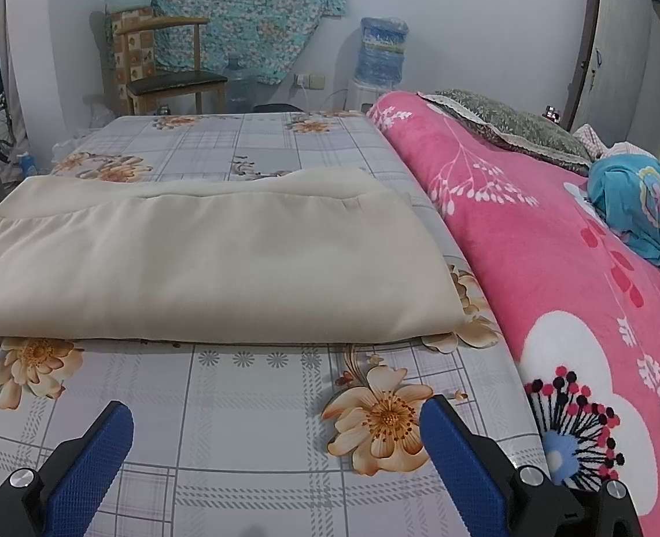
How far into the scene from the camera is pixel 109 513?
140mm

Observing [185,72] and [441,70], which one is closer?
[185,72]

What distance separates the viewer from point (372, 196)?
1.206 ft

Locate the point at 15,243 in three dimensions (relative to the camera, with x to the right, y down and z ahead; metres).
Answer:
(-0.319, -0.036, 0.260)

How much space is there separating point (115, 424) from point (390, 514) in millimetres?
167

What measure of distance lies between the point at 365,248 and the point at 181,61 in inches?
79.04

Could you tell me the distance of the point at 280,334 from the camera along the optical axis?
245 mm

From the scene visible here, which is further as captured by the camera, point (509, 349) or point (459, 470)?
point (509, 349)

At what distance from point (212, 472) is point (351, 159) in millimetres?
474

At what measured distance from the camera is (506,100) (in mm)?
1958

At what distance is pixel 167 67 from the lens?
5.542ft

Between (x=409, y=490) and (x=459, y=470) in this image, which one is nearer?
(x=459, y=470)

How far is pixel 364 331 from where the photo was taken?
0.256 meters

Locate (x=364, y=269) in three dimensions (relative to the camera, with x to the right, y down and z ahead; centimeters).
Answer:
(2.8, 0.1, 28.9)

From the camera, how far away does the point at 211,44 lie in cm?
166.1

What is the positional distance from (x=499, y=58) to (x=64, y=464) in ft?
8.185

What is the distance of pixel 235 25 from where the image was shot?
5.294ft

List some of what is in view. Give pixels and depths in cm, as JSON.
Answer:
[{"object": "pink flowered blanket", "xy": [567, 281], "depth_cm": 32.2}]
